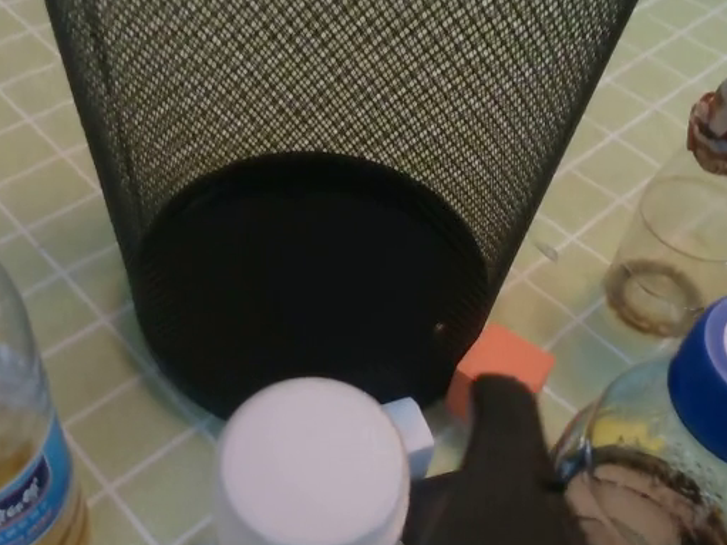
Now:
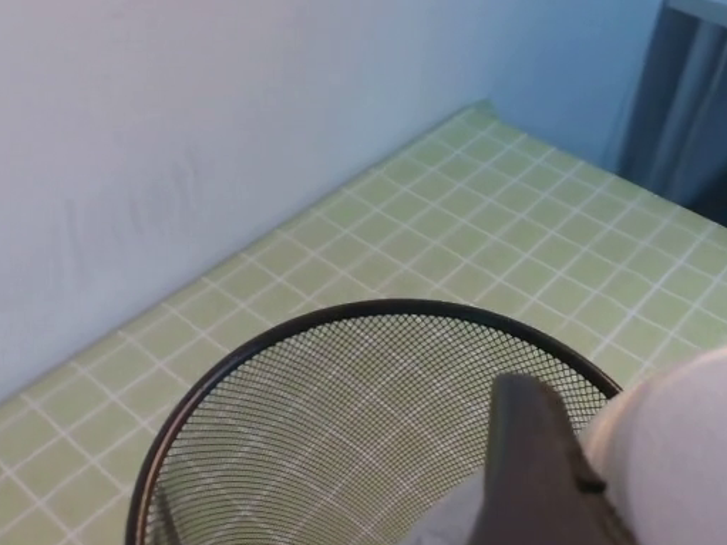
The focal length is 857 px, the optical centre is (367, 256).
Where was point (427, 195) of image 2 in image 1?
out of view
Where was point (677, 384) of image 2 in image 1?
moved
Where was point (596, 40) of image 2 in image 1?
out of view
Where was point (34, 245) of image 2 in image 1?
out of view
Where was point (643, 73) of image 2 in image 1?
out of view
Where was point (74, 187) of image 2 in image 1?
out of view
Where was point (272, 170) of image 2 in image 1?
out of view
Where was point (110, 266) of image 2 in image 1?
out of view
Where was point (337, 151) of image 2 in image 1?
out of view
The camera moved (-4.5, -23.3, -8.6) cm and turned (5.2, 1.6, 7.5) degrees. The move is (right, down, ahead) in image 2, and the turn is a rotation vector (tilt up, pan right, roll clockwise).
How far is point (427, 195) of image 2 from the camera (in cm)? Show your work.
In image 1: out of view, so can't triangulate
Estimated depth ≈ 91.7 cm
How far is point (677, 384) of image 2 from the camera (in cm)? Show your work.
In image 1: it moved, so can't triangulate
Estimated depth ≈ 9.4 cm
